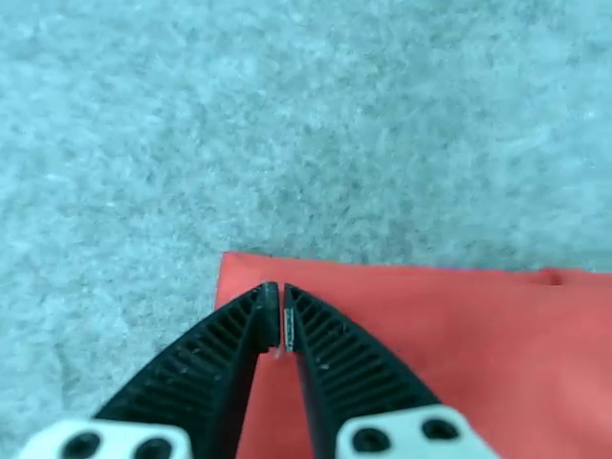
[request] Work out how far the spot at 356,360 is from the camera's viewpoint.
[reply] 9.5 centimeters
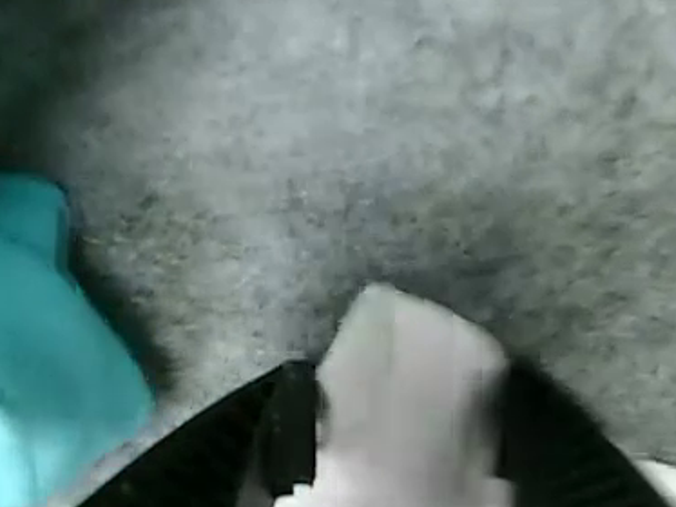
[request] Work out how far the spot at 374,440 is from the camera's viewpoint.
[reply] 12.1 centimeters
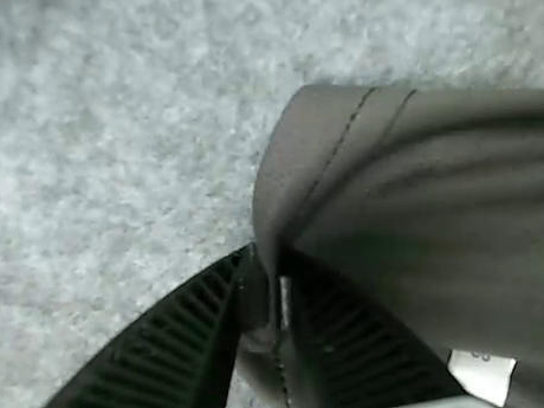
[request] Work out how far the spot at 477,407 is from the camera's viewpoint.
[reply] 7.8 centimeters
